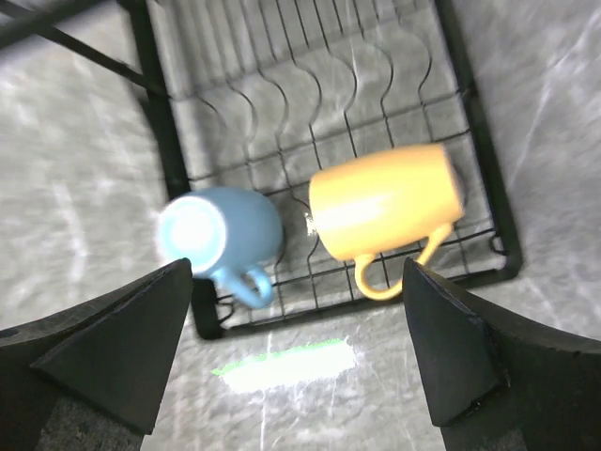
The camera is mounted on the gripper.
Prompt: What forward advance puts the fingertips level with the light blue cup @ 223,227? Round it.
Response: Approx. 3 inches.

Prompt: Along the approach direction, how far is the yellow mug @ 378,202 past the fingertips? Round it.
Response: Approx. 4 inches.

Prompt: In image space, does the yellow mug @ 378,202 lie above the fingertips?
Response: Yes.

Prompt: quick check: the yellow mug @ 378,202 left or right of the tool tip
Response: Right.

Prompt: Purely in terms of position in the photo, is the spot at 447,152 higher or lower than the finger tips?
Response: Higher.

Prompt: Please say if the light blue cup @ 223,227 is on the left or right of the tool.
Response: Left.

